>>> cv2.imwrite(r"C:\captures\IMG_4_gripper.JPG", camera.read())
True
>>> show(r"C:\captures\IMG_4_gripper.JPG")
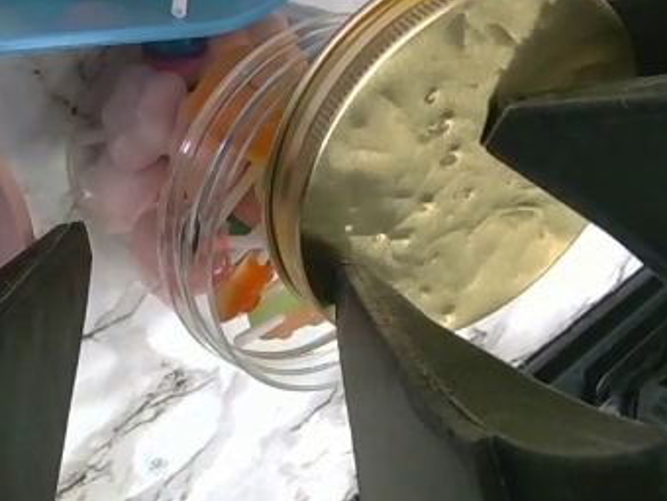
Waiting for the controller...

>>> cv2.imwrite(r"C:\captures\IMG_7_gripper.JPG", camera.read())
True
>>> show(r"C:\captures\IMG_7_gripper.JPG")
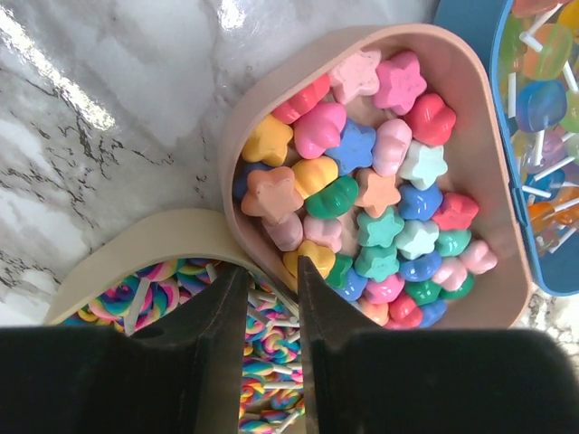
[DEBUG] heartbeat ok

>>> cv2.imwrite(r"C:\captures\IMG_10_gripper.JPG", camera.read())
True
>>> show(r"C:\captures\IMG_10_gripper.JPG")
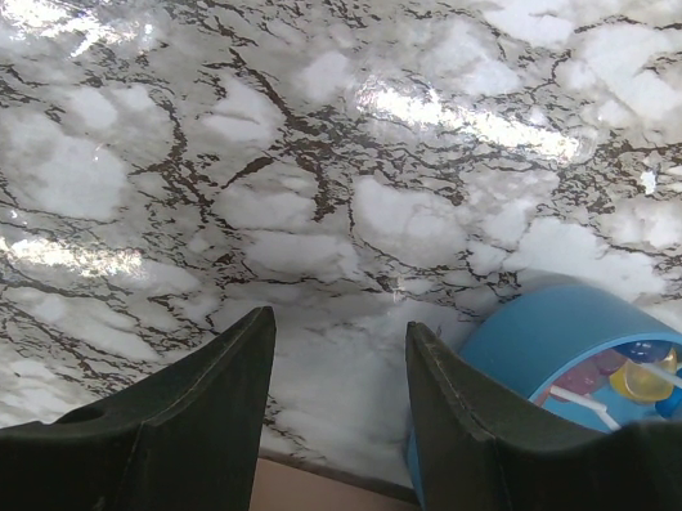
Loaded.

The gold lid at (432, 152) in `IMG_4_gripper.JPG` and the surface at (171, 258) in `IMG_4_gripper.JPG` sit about 5.9cm from each other.
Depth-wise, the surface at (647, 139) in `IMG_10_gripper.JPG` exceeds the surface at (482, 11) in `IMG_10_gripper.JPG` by 2.3cm.
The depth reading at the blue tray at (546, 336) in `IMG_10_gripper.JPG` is 13.9cm.
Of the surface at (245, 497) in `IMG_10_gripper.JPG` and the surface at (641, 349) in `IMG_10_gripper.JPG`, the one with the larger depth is the surface at (641, 349) in `IMG_10_gripper.JPG`.
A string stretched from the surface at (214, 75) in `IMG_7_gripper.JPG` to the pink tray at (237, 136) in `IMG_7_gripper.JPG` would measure 4.0cm.
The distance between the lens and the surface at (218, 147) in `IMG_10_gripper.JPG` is 13.4cm.
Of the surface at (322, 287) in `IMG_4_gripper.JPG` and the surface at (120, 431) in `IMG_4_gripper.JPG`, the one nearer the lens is the surface at (322, 287) in `IMG_4_gripper.JPG`.
